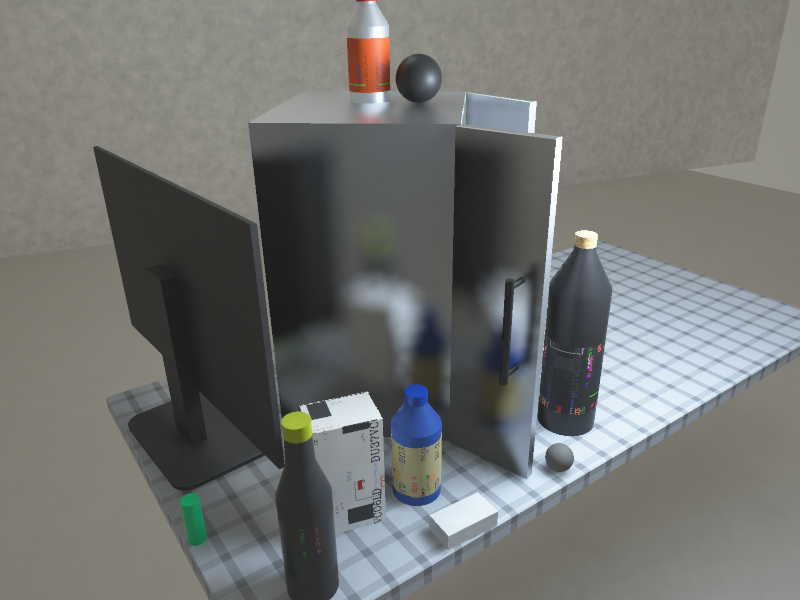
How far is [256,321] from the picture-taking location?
717 millimetres

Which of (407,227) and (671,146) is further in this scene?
(671,146)

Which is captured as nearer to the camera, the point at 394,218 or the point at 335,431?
the point at 335,431

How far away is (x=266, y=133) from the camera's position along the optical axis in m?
0.818

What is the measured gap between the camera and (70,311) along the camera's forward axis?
3.094 m

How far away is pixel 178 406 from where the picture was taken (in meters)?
0.965

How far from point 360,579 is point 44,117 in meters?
3.603

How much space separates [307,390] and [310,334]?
97mm

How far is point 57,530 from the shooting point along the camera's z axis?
5.994ft

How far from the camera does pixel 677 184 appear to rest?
4.907m

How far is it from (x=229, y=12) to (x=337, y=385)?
10.865 feet

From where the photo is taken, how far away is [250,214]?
13.624ft

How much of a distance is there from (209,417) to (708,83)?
5.161 meters

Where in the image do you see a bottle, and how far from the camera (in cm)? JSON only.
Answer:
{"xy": [305, 516], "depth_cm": 67.0}

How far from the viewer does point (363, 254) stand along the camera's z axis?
2.866ft

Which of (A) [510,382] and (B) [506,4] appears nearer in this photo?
(A) [510,382]

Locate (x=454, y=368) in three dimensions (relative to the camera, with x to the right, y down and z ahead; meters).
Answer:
(0.077, 0.097, 0.921)

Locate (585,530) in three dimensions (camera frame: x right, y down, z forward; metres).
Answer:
(0.512, 0.637, 1.796)
